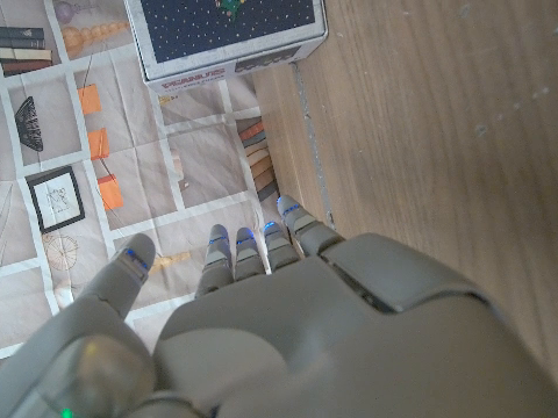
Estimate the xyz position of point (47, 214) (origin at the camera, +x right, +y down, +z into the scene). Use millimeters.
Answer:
(-466, 9, 456)

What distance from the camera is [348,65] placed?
0.21 metres

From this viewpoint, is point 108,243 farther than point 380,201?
Yes

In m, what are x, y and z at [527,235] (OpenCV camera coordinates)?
(0.095, 0.010, 0.119)

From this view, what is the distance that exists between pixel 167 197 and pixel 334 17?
40.6 centimetres

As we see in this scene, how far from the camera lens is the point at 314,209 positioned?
0.36m

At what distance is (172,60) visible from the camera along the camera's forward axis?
0.20m

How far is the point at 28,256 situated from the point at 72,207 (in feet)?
0.41

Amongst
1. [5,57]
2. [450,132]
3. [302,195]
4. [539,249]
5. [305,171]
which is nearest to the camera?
[539,249]

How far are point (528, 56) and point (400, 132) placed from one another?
0.224ft

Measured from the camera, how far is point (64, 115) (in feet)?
1.57

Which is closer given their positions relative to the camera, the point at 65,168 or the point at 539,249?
the point at 539,249

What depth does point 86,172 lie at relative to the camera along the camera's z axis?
473mm

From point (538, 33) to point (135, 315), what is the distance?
0.58 m

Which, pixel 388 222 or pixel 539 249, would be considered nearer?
pixel 539 249

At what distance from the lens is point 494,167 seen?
12.4 cm

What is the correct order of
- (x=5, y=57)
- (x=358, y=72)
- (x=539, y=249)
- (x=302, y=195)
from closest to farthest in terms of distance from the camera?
(x=539, y=249) → (x=358, y=72) → (x=302, y=195) → (x=5, y=57)

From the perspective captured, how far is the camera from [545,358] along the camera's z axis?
0.404 ft

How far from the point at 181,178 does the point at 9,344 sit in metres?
0.46

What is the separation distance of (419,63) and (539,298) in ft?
0.36

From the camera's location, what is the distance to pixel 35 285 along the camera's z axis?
1.456 ft

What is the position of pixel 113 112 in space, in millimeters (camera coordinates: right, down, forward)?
(-346, -187, 498)

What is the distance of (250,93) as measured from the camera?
564mm
